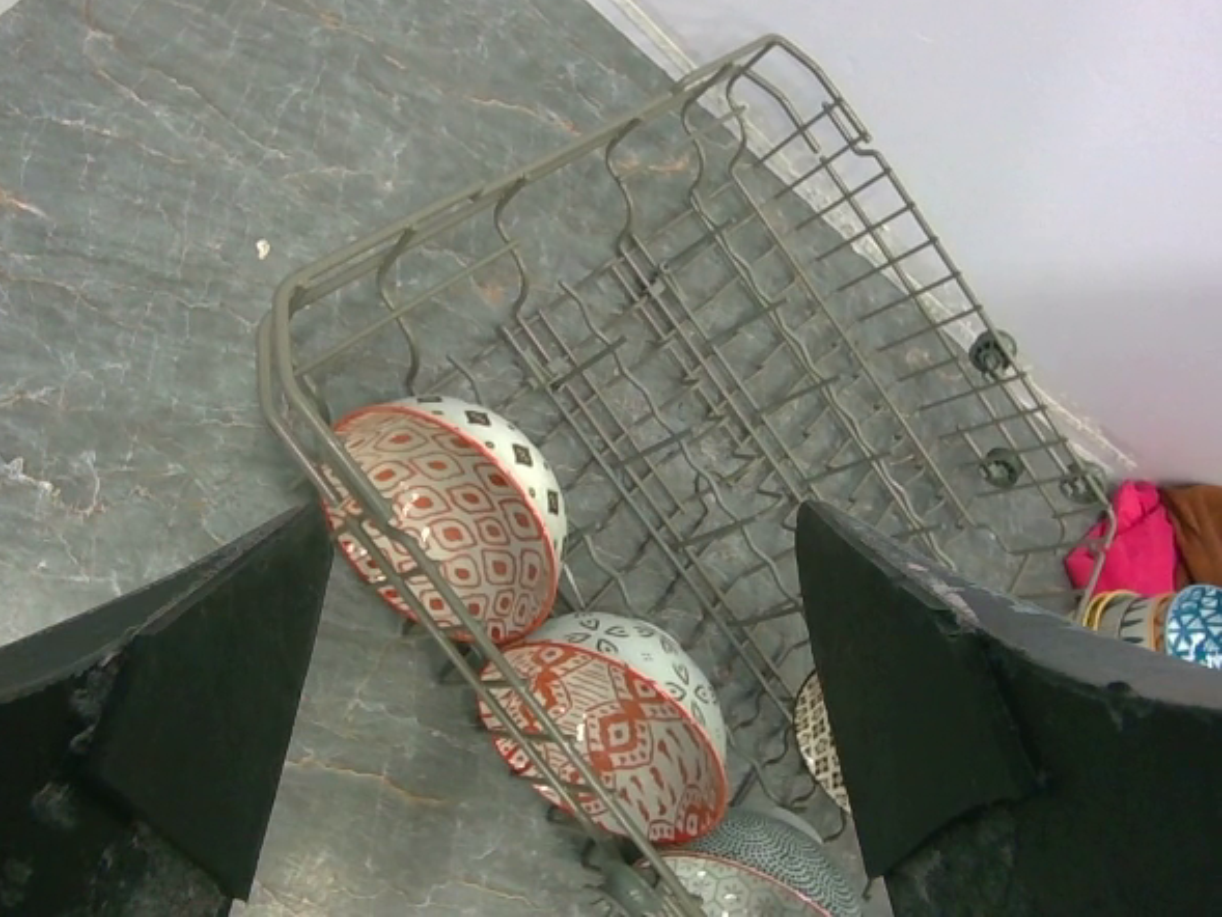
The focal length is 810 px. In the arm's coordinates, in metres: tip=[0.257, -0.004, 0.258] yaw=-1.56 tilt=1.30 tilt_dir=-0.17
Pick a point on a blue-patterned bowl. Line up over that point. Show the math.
Blue-patterned bowl: pixel (758, 866)
Where the gripper would land: (256, 642)
Gap right in the picture: about 0.189 m
Gap up in the picture: about -0.090 m
Picture right, in the arm's axes = (cos(yaw), sin(yaw)) = (cos(-1.56), sin(-1.56)) = (0.011, -1.000)
Picture up, in the arm's axes = (-sin(yaw), cos(yaw)) = (1.000, 0.011)
Move = gap right * picture right + gap up * picture up = 0.189 * (0.011, -1.000) + (-0.090) * (1.000, 0.011) = (-0.088, -0.190) m
Target = tip + move = (0.257, -0.004) + (-0.088, -0.190) = (0.169, -0.194) m
Distance to move = sqrt((-0.088)^2 + (-0.190)^2) = 0.209 m
Already lined up (within 0.02 m)? 0.209 >= 0.02, so no
